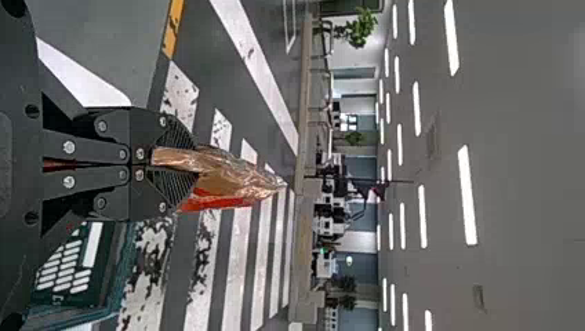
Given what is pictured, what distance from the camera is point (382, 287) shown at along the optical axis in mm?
11986

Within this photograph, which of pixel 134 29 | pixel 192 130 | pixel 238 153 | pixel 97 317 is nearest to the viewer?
pixel 97 317

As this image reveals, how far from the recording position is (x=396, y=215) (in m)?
9.173

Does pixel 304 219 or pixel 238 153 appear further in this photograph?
pixel 304 219

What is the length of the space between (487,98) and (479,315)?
2.496 m

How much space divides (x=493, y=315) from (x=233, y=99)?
3.533 metres

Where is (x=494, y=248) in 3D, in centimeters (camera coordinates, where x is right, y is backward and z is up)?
(212.5, -312.1, -89.5)

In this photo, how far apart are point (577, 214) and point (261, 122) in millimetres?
3270

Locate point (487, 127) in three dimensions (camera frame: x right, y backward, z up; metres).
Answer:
(2.205, -3.357, 0.414)

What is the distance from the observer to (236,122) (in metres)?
3.195

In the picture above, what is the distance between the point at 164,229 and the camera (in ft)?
6.474

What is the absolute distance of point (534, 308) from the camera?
7.964 ft

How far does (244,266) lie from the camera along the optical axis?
349.6 cm

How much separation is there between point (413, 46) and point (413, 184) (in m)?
3.431

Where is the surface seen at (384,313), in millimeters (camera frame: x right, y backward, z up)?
(3547, -11524, -5812)

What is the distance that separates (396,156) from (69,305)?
9560mm

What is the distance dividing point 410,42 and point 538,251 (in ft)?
22.301

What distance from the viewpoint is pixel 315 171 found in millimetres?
7102

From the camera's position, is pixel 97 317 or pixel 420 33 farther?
pixel 420 33

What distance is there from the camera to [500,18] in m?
3.192

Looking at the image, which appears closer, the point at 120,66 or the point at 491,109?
the point at 120,66

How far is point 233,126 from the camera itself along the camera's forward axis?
3.139m

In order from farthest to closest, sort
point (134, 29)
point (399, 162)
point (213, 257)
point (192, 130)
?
point (399, 162), point (213, 257), point (192, 130), point (134, 29)
